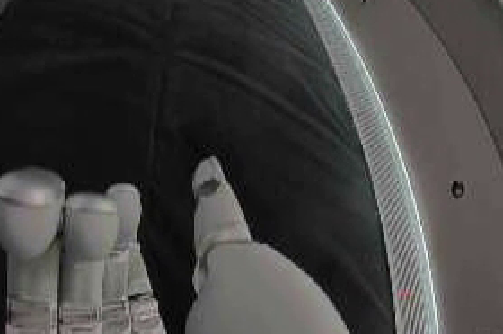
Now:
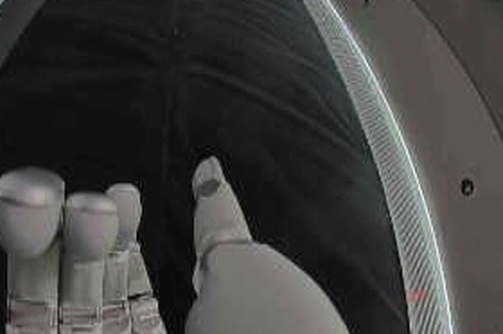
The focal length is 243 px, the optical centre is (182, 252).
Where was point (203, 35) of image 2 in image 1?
[198, 23]
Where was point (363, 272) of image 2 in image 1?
[353, 270]
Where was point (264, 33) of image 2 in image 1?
[261, 25]
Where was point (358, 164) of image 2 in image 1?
[350, 162]
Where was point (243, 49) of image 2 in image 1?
[238, 39]
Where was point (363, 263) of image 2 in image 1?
[353, 261]
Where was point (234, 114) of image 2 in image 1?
[226, 104]
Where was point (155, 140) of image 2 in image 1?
[143, 127]
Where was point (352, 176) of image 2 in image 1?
[345, 174]
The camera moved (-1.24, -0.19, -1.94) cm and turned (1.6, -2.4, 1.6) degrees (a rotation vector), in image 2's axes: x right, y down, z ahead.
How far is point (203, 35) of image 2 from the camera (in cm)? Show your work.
Match in image 1: (198, 23)
Lens distortion: too large to triangulate
Estimated depth ≈ 97.1 cm
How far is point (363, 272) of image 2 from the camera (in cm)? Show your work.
Match in image 1: (353, 270)
Lens distortion: too large to triangulate
Estimated depth ≈ 88.2 cm
